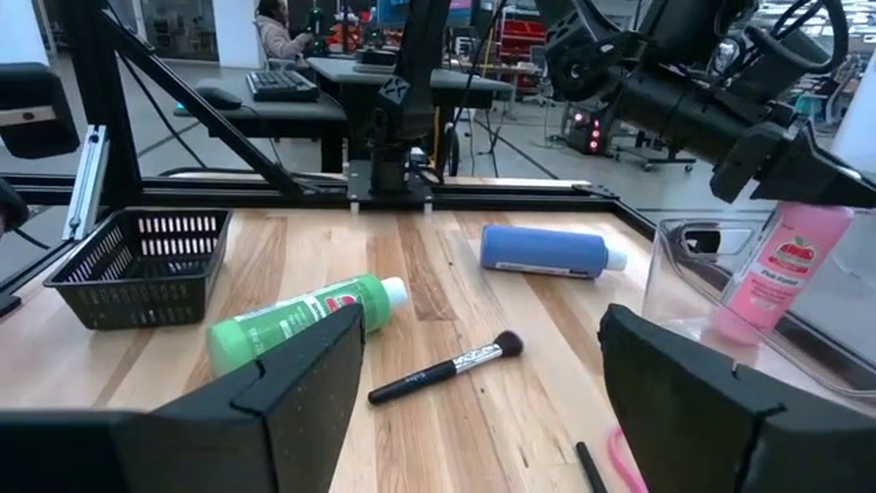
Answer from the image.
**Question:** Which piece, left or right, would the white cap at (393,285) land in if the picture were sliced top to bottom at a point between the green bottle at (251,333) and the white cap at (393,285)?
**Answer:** Right.

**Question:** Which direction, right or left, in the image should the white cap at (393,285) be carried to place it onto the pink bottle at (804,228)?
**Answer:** Right.

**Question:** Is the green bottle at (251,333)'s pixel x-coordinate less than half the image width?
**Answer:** Yes.

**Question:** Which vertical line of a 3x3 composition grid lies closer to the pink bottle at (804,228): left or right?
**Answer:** Right.

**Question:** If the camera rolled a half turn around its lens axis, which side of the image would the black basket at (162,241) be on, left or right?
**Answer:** Right.

